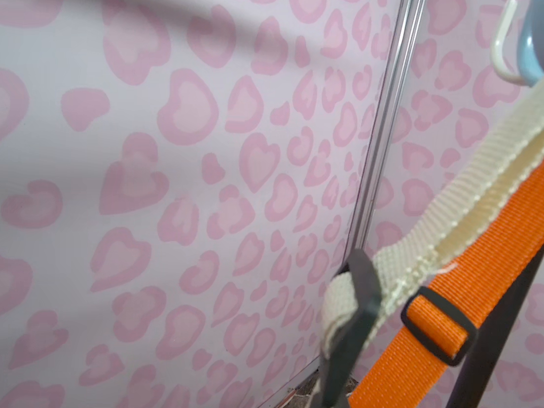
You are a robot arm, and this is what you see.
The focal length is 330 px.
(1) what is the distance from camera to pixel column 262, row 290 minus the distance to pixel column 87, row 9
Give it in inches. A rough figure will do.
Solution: ~10 in
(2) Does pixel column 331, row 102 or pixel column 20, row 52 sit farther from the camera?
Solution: pixel column 331, row 102
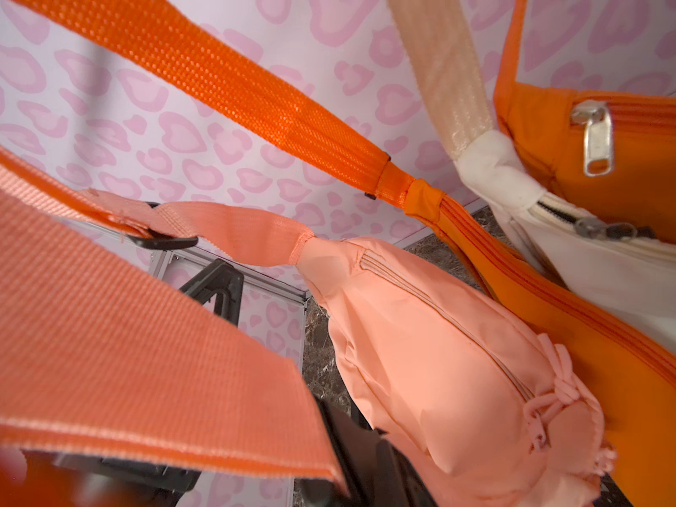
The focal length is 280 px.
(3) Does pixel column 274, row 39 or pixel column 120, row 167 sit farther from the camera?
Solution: pixel column 120, row 167
